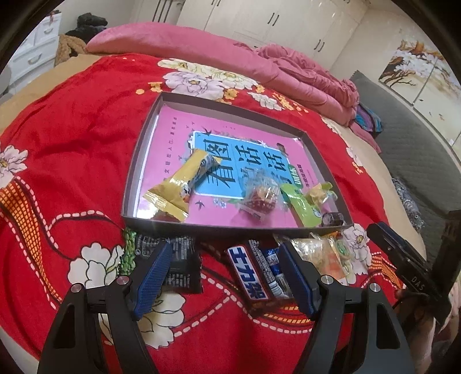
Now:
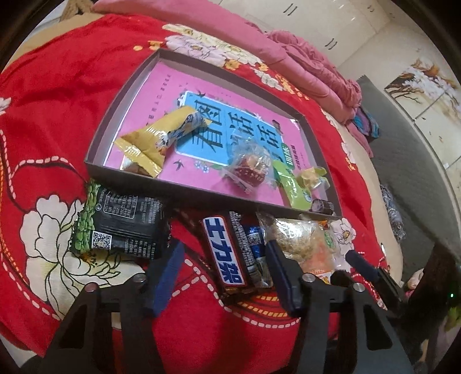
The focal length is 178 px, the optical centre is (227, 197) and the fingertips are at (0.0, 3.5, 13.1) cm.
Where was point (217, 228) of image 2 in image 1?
[240, 255]
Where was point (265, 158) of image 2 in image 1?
[273, 188]
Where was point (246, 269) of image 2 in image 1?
[268, 286]
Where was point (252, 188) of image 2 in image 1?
[265, 216]
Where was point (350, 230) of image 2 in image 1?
[363, 234]
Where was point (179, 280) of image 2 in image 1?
[213, 301]
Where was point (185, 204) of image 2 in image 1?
[211, 238]
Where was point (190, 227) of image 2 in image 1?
[217, 258]
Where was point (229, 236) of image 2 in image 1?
[251, 260]
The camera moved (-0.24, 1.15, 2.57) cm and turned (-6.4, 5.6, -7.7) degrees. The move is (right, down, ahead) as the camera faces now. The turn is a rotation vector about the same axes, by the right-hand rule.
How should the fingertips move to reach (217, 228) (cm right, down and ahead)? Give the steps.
Match in image 1: (240, 255)
Lens distortion: small
Corrected for the turn = (240, 255) rotated by (6.4, -5.6, 7.7) degrees = (216, 234)
Parallax in y = 234 - 228 = 6 px, too small to triangulate
Estimated depth ≈ 12.7 cm
Right of the camera = (x - centre x) * depth / focal length = (217 - 227) * 12.7 / 178 = -0.7 cm
Down from the camera = (y - centre y) * depth / focal length = (228 - 197) * 12.7 / 178 = 2.2 cm
From the fingertips = (right, down, depth) - fingertips = (-0.7, 2.2, 12.7) - (0.0, 3.5, 13.1) = (-0.7, -1.3, -0.4) cm
Between the fingers? maybe
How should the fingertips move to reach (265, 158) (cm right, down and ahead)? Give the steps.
Match in image 1: (273, 188)
Lens distortion: too large to triangulate
Estimated depth ≈ 16.3 cm
Right of the camera ≈ 3.6 cm
Down from the camera ≈ -3.7 cm
From the fingertips = (right, down, depth) - fingertips = (3.6, -3.7, 16.3) - (0.0, 3.5, 13.1) = (3.6, -7.2, 3.2) cm
Between the fingers? no
